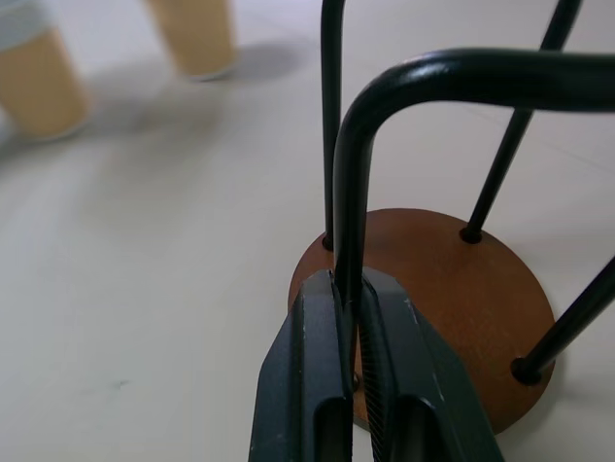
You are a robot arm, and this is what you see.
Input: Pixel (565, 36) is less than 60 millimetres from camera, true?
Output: no
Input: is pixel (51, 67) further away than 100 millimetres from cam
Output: yes
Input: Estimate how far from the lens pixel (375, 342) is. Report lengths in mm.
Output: 70 millimetres
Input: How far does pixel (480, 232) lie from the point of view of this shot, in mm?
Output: 167 millimetres
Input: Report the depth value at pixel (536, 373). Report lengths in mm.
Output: 131 millimetres
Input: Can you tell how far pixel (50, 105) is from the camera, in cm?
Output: 25.6 centimetres
